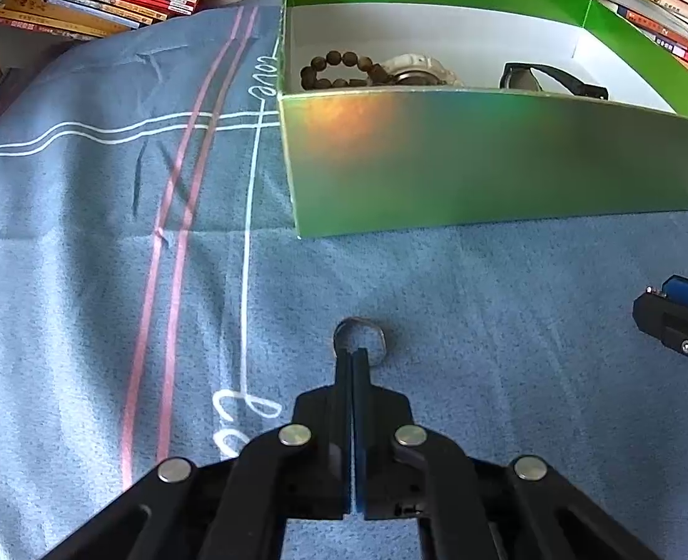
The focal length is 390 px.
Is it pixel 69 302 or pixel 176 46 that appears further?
pixel 176 46

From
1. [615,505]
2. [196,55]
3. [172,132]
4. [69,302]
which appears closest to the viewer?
[615,505]

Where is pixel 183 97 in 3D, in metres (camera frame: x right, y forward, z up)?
(-0.116, 0.236, 0.129)

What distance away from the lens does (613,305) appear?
0.149 m

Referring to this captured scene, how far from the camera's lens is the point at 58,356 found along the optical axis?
0.136 m

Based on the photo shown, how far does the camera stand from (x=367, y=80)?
0.595 feet

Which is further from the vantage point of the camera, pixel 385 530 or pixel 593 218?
pixel 593 218

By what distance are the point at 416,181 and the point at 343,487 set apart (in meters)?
0.112

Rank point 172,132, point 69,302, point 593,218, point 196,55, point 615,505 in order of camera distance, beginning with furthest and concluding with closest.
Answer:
1. point 196,55
2. point 172,132
3. point 593,218
4. point 69,302
5. point 615,505

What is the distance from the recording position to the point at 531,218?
0.567ft

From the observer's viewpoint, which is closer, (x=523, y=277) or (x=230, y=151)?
(x=523, y=277)

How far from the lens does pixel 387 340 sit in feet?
0.475

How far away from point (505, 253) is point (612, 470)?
109 millimetres

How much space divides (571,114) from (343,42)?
0.217m

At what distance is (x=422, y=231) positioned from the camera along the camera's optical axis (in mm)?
171

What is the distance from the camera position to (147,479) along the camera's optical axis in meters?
0.062

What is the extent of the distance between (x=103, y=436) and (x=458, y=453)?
0.422 feet

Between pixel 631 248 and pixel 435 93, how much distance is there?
146mm

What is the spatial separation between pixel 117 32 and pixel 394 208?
0.403m

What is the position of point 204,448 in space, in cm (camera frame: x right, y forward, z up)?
(-4.9, 12.1, -6.0)

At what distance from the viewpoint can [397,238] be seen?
0.557 ft

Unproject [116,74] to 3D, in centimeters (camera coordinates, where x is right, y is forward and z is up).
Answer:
(-21.0, 27.0, 18.5)

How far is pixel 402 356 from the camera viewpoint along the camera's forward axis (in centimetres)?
14.1
